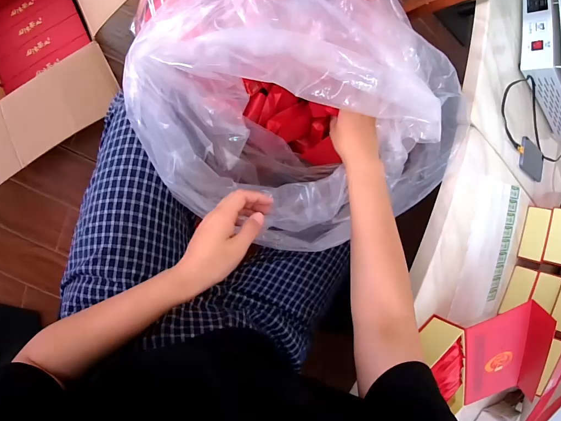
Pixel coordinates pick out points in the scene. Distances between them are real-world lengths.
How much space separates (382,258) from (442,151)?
23.5 cm

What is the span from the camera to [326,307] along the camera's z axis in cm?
59.2

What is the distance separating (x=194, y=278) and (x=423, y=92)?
1.176ft

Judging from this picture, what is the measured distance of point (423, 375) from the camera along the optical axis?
0.292 meters

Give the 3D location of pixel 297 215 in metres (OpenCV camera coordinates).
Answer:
(0.025, 0.007, 0.499)

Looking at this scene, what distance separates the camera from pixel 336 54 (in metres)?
0.344

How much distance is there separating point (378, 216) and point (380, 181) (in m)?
0.048

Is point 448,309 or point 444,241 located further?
point 448,309

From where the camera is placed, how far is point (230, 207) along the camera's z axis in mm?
369

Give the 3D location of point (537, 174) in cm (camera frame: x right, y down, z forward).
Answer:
(61.6, -6.6, 63.5)

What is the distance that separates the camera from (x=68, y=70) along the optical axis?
551mm

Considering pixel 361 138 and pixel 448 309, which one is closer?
pixel 361 138

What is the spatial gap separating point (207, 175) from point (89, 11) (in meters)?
0.477

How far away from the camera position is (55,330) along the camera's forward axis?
0.923 feet

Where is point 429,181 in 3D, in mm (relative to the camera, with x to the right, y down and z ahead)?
(233, -40, 491)

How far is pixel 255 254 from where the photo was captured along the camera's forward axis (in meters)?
0.603

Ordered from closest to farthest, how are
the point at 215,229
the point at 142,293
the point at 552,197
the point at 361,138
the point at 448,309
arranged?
the point at 142,293 → the point at 215,229 → the point at 361,138 → the point at 448,309 → the point at 552,197

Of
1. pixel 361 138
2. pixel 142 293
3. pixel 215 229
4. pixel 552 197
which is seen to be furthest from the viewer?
pixel 552 197

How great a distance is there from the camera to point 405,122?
445 mm

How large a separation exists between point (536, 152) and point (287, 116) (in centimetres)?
59.9

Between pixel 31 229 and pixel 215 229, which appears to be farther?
pixel 31 229

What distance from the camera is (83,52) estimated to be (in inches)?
22.32

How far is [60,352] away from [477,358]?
1.932 ft
